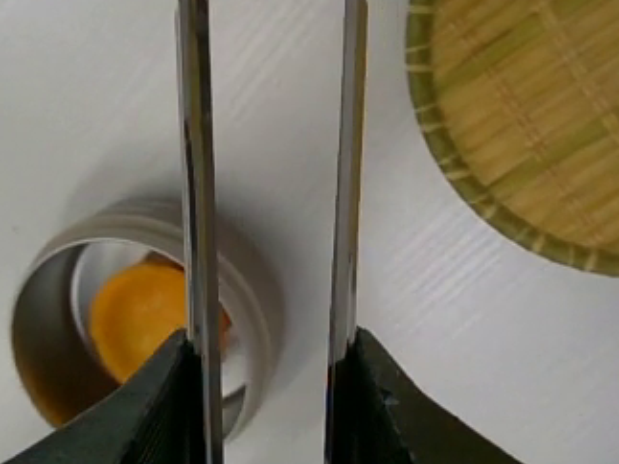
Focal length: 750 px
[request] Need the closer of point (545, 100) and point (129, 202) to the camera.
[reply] point (545, 100)
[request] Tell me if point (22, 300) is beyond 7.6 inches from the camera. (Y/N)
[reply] Y
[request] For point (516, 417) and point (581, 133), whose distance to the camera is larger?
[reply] point (516, 417)
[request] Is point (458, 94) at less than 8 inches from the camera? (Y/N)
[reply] N
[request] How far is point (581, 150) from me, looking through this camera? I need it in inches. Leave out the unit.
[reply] 11.3
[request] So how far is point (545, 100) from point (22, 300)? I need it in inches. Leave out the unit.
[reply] 8.9
